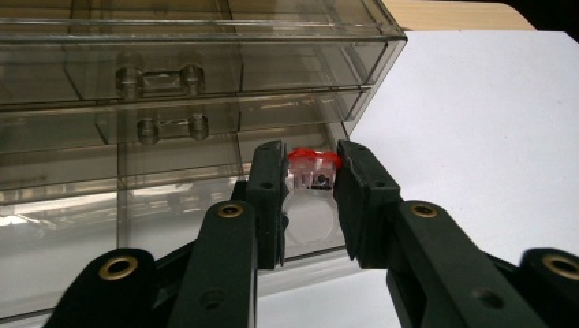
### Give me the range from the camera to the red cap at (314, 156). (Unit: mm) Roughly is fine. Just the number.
101

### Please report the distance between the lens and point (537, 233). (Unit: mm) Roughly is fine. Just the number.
232

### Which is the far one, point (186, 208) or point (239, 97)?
point (186, 208)

